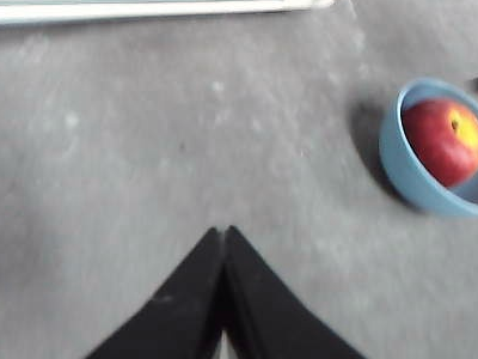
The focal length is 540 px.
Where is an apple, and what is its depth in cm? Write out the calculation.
Position in the image: (445, 133)
Edges: (423, 101), (472, 175)
Size in pixels = sqrt((472 - 423)**2 + (175 - 101)**2) = 89 px
Actual size ~ 7.0 cm
Distance from the camera = focal length * actual size / size in pixels = 540 * 7.0 / 89 = 42.5 cm
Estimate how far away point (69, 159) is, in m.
0.36
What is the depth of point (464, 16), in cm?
68.9
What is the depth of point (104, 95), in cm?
39.4
